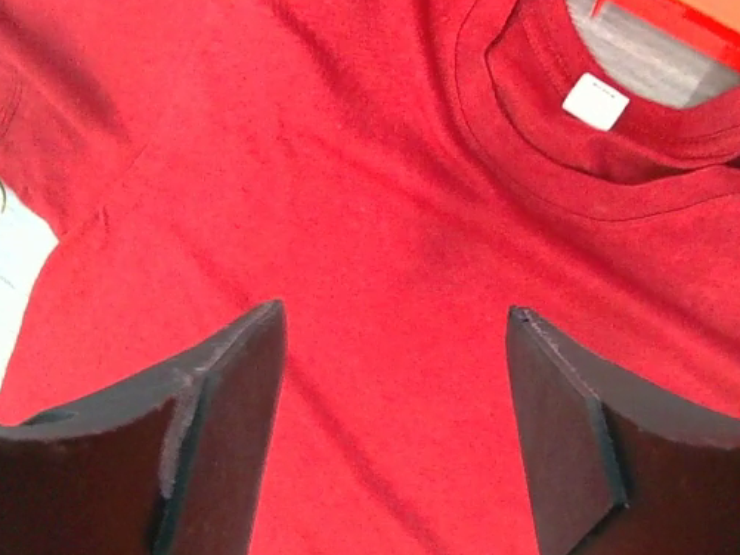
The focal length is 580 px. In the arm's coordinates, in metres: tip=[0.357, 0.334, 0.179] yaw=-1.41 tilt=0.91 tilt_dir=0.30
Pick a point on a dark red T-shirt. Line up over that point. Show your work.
Dark red T-shirt: pixel (306, 112)
Spot straight below the gripper: (449, 294)
Offset right in the image ~ -0.077 m
Offset up in the image ~ 0.096 m
Image right, in the arm's axes = (cos(yaw), sin(yaw)) = (cos(-1.41), sin(-1.41)) = (0.160, -0.987)
Image up, in the arm's axes = (-sin(yaw), cos(yaw)) = (0.987, 0.160)
Move = offset right * image right + offset up * image up = -0.077 * (0.160, -0.987) + 0.096 * (0.987, 0.160) = (0.082, 0.091) m
Goal = tip + move = (0.357, 0.334) + (0.082, 0.091) = (0.439, 0.425) m
Distance to move = sqrt(0.082**2 + 0.091**2) = 0.122 m
Lined up to begin with (within 0.02 m)? 0.122 >= 0.02, so no
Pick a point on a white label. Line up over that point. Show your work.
White label: pixel (593, 101)
Spot straight below the gripper: (449, 294)
Offset right in the image ~ 0.070 m
Offset up in the image ~ 0.096 m
Image right, in the arm's axes = (cos(yaw), sin(yaw)) = (cos(-1.41), sin(-1.41)) = (0.160, -0.987)
Image up, in the arm's axes = (-sin(yaw), cos(yaw)) = (0.987, 0.160)
Move = offset right * image right + offset up * image up = 0.070 * (0.160, -0.987) + 0.096 * (0.987, 0.160) = (0.106, -0.054) m
Goal = tip + move = (0.357, 0.334) + (0.106, -0.054) = (0.463, 0.280) m
Distance to move = sqrt(0.106**2 + (-0.054)**2) = 0.119 m
Lined up to begin with (within 0.02 m)? 0.119 >= 0.02, so no
